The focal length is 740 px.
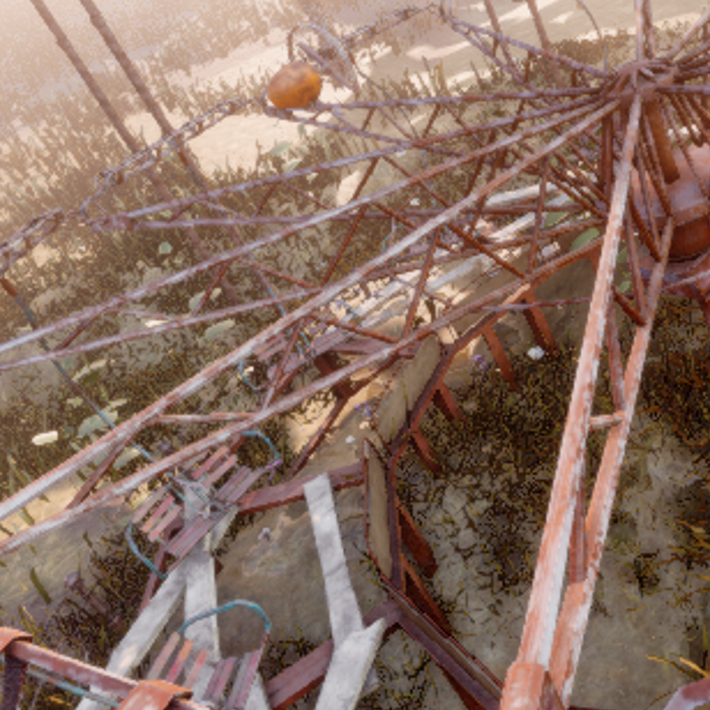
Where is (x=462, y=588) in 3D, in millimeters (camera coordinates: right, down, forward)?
(1019, 2119, 6801)

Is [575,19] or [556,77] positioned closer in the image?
[556,77]

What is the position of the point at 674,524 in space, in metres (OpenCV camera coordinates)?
(2.76, 1.46, 6.06)

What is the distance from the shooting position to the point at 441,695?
256 inches

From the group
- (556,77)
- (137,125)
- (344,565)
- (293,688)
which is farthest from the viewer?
(137,125)

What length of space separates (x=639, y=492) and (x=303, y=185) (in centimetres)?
1250

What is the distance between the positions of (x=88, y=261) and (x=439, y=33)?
49.6ft

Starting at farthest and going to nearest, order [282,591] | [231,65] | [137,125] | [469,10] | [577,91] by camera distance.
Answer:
[231,65] → [137,125] → [469,10] → [282,591] → [577,91]

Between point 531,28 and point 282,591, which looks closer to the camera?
point 282,591

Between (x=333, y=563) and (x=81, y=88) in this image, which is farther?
(x=81, y=88)

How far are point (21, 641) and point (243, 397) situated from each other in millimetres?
10969

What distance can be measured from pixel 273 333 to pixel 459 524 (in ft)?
14.9

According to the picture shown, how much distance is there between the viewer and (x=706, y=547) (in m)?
5.68

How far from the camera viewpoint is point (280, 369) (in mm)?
3519

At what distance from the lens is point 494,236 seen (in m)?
10.5

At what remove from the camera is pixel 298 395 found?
11.8 feet

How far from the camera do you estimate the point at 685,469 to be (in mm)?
6235

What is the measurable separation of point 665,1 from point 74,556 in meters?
18.3

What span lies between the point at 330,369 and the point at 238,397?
7.32 ft

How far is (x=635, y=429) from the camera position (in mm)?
6890

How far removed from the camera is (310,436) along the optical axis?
1075 cm

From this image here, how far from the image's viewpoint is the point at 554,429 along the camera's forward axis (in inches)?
303

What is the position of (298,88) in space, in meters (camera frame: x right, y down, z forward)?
(-0.53, -2.73, 7.61)
